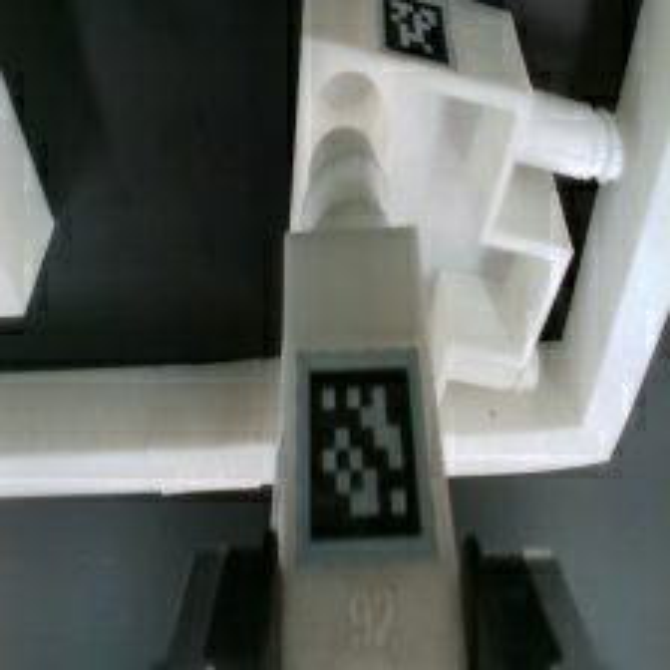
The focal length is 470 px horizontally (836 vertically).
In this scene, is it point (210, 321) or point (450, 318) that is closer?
point (450, 318)

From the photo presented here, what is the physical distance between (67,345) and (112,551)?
0.414 feet

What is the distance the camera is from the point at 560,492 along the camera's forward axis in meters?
0.30

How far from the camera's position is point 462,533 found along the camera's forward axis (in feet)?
1.04

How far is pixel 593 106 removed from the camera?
0.18 metres

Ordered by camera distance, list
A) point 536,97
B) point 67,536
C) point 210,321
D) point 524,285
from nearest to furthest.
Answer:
1. point 536,97
2. point 524,285
3. point 210,321
4. point 67,536

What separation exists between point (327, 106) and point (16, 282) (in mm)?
127

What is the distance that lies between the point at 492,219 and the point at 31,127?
0.18 metres

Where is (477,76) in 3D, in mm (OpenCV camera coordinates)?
(42, -44, 145)

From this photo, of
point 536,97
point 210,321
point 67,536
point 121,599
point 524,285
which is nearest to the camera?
point 536,97

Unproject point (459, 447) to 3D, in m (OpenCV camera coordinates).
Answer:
(0.056, 0.031, 0.222)

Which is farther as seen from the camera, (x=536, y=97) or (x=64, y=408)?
(x=64, y=408)

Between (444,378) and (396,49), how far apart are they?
0.09 m

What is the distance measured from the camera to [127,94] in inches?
7.02

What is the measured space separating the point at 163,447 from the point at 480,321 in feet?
0.49

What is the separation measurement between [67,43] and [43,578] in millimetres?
269

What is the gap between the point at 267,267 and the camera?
0.705ft

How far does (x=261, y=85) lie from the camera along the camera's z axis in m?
0.18

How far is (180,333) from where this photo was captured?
0.23 meters

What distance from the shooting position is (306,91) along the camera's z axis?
5.77 inches

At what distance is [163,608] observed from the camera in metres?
0.37

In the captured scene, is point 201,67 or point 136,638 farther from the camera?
point 136,638

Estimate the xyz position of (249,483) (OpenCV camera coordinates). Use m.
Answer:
(-0.045, 0.043, 0.234)
